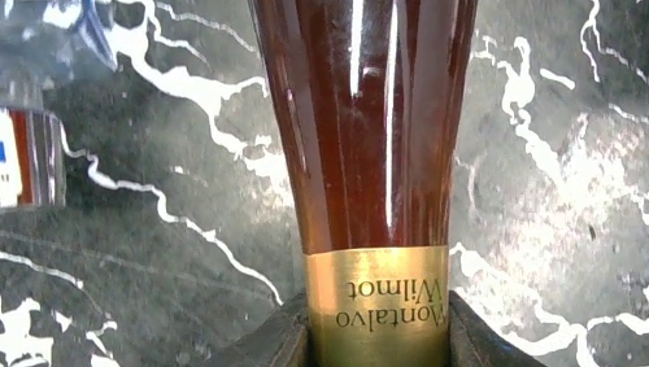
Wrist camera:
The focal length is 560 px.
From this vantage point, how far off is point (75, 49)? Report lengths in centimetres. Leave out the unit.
13.5
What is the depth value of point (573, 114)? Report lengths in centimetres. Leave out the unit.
17.1
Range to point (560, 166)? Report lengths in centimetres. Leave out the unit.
17.1
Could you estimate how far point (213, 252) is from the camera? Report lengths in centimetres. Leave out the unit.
18.1
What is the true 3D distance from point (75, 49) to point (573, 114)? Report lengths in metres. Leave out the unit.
0.138
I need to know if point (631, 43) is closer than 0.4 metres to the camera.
Yes.
